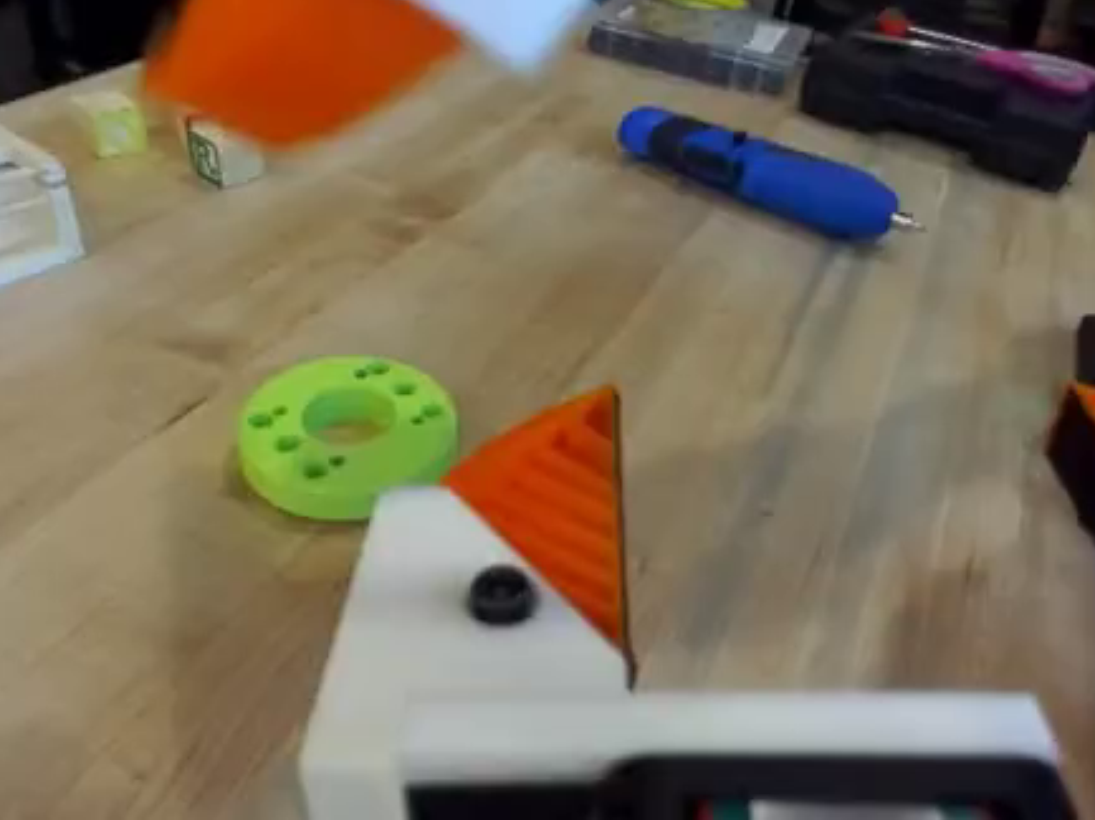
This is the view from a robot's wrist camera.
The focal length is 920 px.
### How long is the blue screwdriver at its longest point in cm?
22.3cm

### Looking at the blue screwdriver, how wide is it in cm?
4.4cm

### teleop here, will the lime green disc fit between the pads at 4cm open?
No

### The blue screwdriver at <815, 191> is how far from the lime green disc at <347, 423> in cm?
34.8cm

